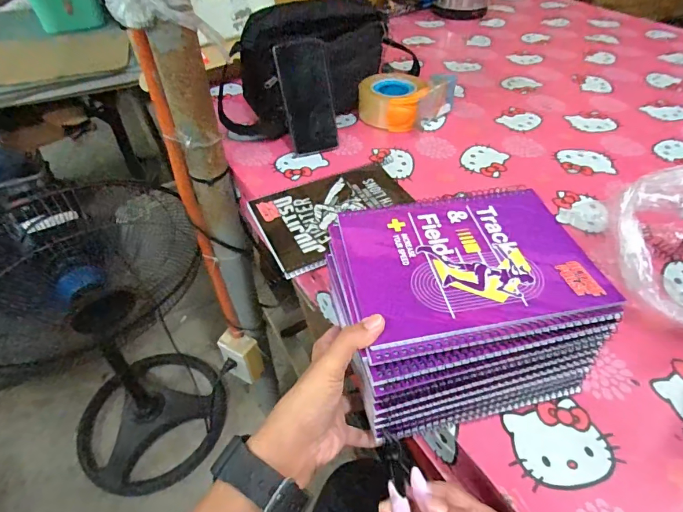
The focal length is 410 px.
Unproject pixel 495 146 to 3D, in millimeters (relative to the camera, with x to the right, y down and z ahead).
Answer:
(255, -181, 686)

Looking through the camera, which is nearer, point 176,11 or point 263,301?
point 176,11

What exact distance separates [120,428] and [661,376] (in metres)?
1.272

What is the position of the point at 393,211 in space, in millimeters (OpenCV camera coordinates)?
(50, -43, 398)

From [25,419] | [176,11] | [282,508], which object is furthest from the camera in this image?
[25,419]

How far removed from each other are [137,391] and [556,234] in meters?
1.226

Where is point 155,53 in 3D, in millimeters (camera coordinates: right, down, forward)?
(-228, -249, 509)

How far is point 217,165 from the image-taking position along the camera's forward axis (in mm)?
626

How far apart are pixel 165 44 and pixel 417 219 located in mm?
374

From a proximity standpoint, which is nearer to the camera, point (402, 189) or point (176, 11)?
point (176, 11)

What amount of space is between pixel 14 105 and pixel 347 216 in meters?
1.374

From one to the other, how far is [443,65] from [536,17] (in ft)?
1.485

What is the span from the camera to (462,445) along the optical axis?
1.171 feet

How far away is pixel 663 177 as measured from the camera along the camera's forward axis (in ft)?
1.368

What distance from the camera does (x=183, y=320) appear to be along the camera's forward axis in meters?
1.482

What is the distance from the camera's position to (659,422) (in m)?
0.362

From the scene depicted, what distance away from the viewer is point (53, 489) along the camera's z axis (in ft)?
3.628

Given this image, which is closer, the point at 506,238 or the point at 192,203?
the point at 506,238

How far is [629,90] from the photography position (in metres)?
0.821

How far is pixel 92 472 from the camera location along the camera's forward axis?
3.719ft

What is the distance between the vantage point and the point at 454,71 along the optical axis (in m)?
0.909

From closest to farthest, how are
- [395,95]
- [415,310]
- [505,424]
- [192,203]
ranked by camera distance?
1. [415,310]
2. [505,424]
3. [192,203]
4. [395,95]

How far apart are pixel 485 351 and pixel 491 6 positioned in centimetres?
121.1
